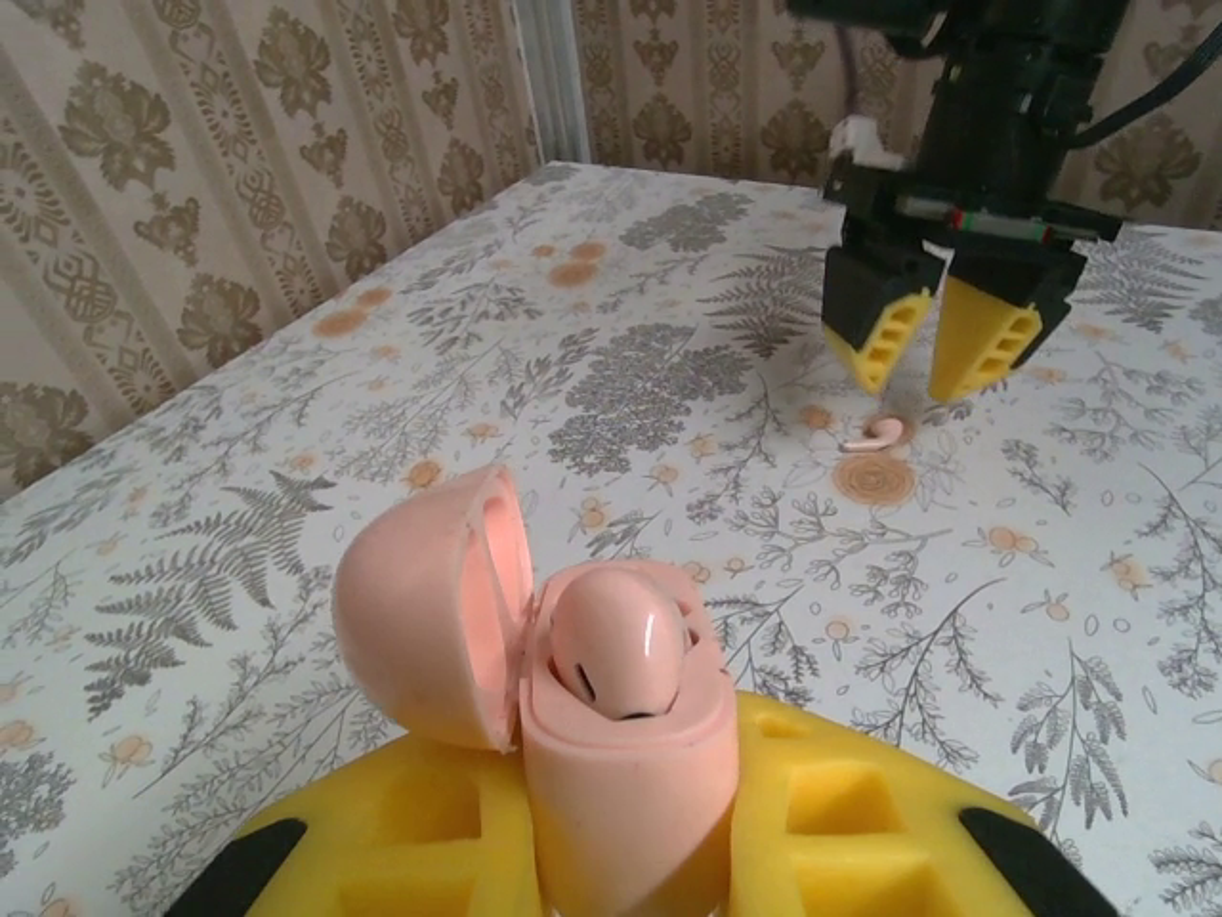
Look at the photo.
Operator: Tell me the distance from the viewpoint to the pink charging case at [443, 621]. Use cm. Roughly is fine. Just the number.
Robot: 6
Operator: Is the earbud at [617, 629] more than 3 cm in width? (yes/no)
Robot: No
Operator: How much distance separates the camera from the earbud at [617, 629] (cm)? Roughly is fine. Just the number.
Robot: 7
